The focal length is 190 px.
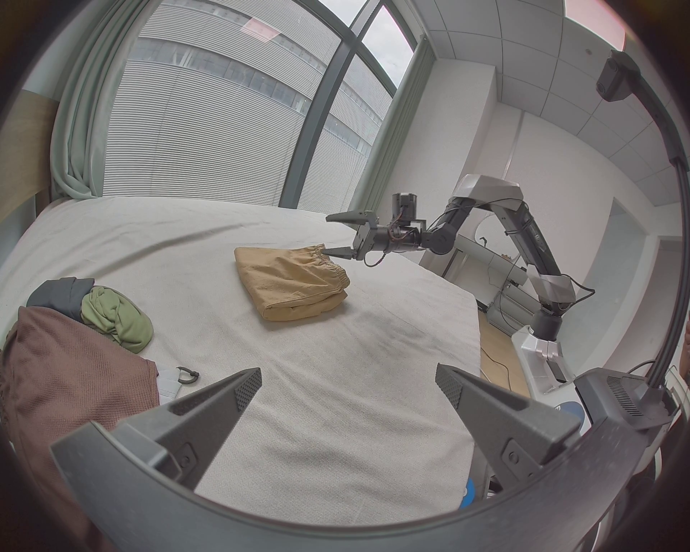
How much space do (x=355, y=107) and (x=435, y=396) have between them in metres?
2.049

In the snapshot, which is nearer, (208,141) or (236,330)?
(236,330)

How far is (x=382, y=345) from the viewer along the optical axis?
1.249ft

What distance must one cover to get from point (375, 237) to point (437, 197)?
190.0 cm

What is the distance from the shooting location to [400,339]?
418mm

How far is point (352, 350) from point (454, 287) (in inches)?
38.70

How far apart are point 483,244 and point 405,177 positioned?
4.398 ft

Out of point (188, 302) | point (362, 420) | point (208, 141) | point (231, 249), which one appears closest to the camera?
point (362, 420)

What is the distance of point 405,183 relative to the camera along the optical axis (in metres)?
1.954

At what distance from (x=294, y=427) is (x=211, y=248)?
0.484 m

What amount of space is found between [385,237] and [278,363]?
30.2 cm

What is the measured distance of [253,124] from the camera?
3.093 feet

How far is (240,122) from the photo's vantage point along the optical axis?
0.872 m

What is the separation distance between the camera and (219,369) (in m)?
0.208

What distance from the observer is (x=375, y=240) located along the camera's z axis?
0.367 m

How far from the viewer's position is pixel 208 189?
0.957 meters

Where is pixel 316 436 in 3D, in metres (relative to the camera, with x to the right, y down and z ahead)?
(-0.034, 0.194, 0.180)

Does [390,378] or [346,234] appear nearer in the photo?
[390,378]

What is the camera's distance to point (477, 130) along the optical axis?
1.405 m

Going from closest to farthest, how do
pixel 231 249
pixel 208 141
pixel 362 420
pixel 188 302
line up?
1. pixel 362 420
2. pixel 188 302
3. pixel 231 249
4. pixel 208 141

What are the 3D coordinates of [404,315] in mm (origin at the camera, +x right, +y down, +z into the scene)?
(174, 114, 521)

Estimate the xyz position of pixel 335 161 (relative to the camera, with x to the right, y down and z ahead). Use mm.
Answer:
(-79, -1053, 1548)

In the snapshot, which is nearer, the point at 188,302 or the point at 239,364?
the point at 239,364
